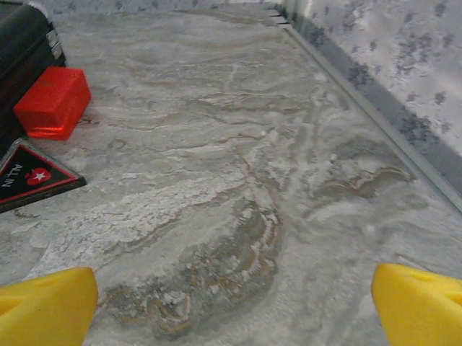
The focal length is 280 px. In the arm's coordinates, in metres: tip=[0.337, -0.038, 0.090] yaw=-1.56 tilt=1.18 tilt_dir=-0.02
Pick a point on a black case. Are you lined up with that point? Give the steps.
Black case: at (31, 48)
Spot straight below the gripper: (225, 334)
Error right in the image ≈ -0.157 m
Error up in the image ≈ 0.188 m
Image right, in the arm's axes = (cos(yaw), sin(yaw)) = (cos(-1.56), sin(-1.56)) = (0.011, -1.000)
Image up, in the arm's axes = (-sin(yaw), cos(yaw)) = (1.000, 0.011)
Move = error right * image right + error up * image up = -0.157 * (0.011, -1.000) + 0.188 * (1.000, 0.011) = (0.186, 0.159) m
Target = tip + move = (0.337, -0.038) + (0.186, 0.159) = (0.523, 0.121) m
Distance to move = sqrt(0.186^2 + 0.159^2) = 0.245 m
Lined up (within 0.02 m)? 0.245 >= 0.02, so no
